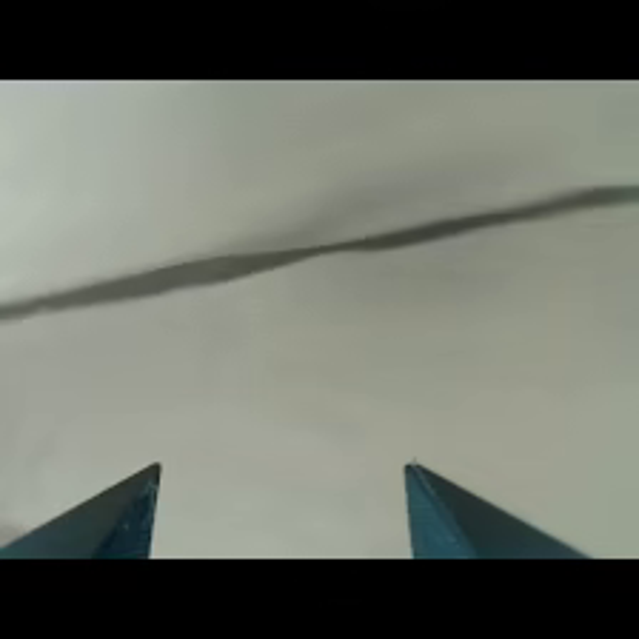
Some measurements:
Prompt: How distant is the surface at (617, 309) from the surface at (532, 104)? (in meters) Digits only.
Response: 0.072

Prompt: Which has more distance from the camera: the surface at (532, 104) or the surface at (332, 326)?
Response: surface at (332, 326)

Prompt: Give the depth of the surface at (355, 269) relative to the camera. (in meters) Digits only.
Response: 0.265

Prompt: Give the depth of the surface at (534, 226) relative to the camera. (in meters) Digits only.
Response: 0.222

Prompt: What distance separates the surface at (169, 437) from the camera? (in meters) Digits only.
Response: 0.352

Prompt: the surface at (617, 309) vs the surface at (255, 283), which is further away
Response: surface at (255, 283)

